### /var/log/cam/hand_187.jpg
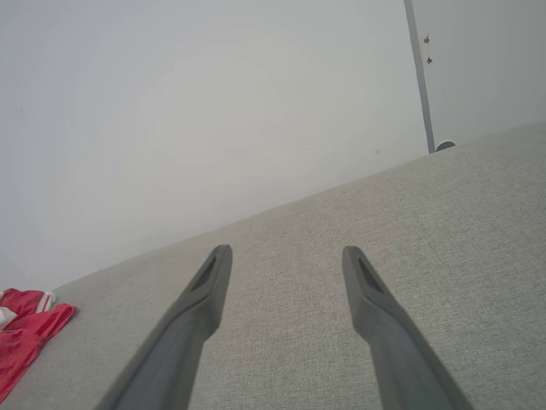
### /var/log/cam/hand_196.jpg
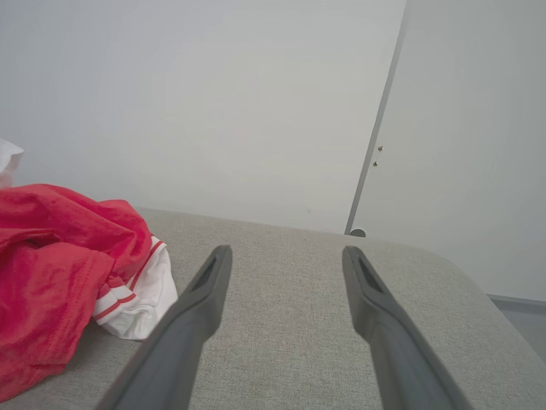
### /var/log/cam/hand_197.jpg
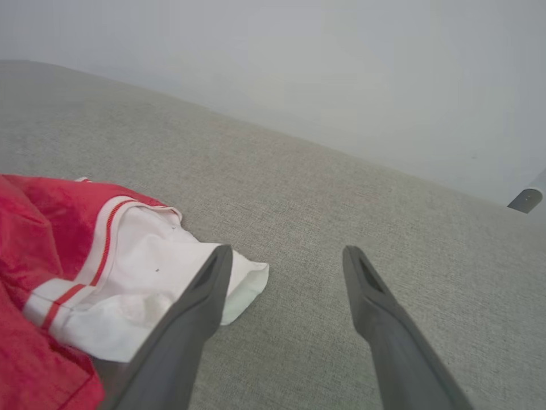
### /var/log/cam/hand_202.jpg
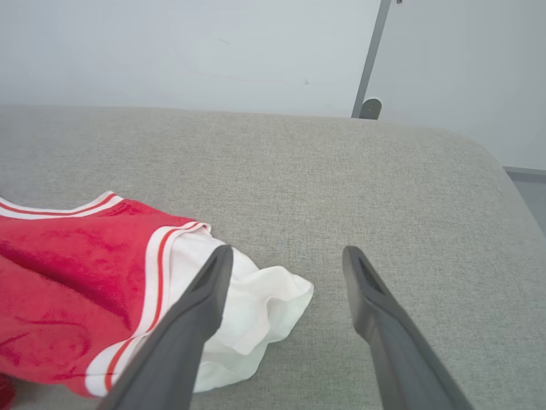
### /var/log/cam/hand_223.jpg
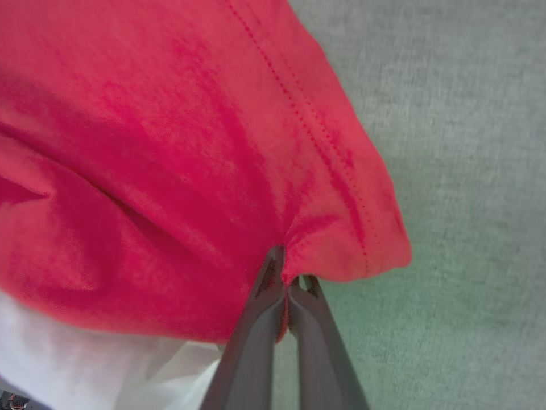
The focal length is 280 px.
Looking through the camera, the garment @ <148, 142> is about four inches away.
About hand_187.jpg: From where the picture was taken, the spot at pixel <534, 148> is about twelve inches away.
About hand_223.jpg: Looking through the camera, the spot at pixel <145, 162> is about four inches away.
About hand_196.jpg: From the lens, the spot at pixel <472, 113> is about twenty-three inches away.
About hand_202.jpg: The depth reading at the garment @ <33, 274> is seven inches.
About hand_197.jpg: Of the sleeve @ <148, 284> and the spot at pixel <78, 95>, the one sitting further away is the spot at pixel <78, 95>.
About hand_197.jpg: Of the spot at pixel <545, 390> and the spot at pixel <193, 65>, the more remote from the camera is the spot at pixel <193, 65>.
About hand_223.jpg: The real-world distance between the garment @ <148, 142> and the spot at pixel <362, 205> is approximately three inches.
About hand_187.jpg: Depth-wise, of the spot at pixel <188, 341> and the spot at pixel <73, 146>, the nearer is the spot at pixel <188, 341>.
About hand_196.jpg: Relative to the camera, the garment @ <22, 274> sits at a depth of seven inches.
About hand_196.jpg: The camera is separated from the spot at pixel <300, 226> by twenty-seven inches.
